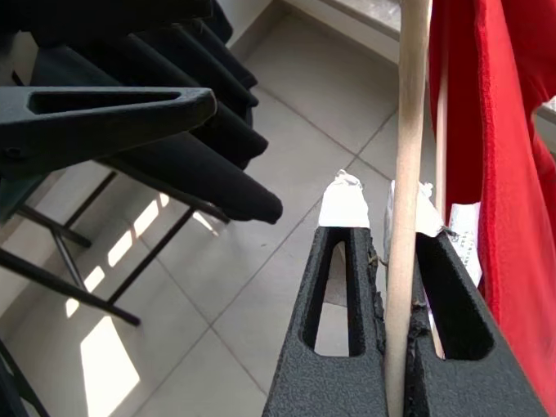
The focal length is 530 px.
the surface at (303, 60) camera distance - 179 cm
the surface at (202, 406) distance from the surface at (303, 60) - 112 cm
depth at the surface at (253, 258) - 154 cm
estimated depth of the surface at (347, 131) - 157 cm
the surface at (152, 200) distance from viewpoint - 184 cm
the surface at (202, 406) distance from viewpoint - 142 cm
